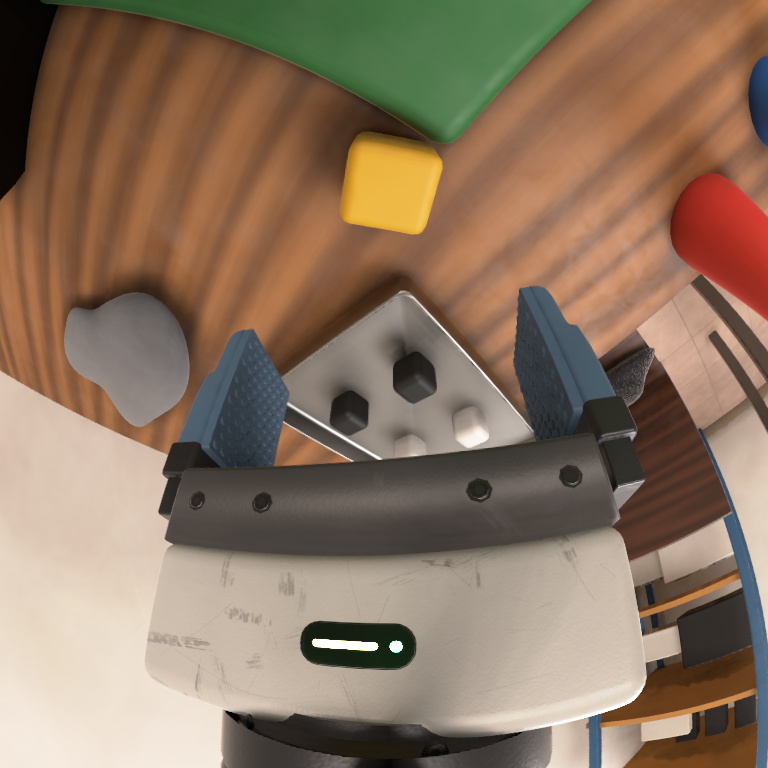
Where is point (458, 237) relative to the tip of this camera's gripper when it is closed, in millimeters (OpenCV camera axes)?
(57, -101, 128)

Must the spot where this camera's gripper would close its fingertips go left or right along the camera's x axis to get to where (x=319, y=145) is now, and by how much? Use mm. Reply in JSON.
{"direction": "left", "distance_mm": 47}

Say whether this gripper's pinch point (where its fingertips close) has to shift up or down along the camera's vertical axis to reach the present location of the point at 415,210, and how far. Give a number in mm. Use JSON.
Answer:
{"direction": "up", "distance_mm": 88}

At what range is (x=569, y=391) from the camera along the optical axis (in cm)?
7.9

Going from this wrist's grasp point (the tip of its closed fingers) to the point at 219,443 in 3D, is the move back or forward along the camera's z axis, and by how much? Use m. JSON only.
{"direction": "back", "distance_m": 0.037}

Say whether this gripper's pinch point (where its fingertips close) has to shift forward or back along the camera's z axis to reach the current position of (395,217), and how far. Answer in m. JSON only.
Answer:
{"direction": "forward", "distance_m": 0.065}

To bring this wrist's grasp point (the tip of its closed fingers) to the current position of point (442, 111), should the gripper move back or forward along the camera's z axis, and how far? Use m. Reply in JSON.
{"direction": "forward", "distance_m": 0.033}

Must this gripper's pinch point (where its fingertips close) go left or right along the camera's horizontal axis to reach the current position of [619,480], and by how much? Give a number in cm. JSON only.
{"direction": "right", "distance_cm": 4.8}

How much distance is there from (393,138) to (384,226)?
0.060 metres

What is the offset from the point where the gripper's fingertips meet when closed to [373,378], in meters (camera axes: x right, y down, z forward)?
(-0.013, 0.009, 0.246)

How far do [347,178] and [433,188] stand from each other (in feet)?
0.164

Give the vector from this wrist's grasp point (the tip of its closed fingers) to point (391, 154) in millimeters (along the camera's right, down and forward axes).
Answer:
(2, -112, 36)

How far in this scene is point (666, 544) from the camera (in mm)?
632

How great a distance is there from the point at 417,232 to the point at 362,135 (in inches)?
2.83

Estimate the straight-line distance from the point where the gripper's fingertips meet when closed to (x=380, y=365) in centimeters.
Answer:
23.2

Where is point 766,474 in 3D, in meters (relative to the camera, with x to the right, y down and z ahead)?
(2.715, 0.642, 1.379)

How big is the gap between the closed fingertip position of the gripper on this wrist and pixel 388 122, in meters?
0.173

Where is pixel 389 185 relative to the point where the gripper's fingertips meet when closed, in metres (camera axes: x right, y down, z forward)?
(0.001, -0.099, 0.050)

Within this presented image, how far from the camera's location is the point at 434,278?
11.36 inches

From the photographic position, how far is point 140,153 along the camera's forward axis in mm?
190
